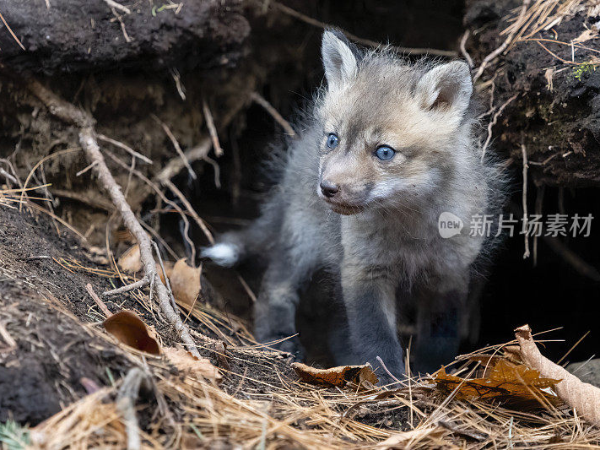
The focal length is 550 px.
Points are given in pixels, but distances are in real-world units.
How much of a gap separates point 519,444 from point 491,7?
9.03ft

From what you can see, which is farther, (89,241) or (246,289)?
(246,289)

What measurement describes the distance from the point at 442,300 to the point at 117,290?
2.01 m

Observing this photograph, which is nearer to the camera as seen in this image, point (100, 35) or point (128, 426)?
point (128, 426)

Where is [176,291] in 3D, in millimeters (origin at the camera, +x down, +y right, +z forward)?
(408, -754, 3375)

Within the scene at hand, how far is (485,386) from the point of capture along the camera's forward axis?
7.76 ft

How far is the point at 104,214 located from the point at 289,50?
6.83 feet

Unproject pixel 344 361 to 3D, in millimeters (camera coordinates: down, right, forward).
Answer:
(921, 301, 3742)

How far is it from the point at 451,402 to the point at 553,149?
166 centimetres

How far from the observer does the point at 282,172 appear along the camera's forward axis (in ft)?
14.6

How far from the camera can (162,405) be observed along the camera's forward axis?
1.63m

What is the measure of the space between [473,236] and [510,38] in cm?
125

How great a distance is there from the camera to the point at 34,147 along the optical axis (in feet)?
11.5

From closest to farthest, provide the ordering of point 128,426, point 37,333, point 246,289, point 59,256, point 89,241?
point 128,426, point 37,333, point 59,256, point 89,241, point 246,289

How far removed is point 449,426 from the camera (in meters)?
2.09

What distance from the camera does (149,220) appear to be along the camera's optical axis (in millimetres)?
4159

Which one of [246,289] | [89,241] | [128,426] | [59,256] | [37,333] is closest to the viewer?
[128,426]

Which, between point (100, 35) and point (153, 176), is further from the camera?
point (153, 176)

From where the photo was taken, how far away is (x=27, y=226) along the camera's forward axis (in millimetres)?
2983

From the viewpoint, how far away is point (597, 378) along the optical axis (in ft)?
10.2

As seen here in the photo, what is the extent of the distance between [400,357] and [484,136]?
150 cm

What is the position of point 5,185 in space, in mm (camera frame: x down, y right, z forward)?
(-235, -1743, 3243)

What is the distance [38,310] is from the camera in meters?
1.83
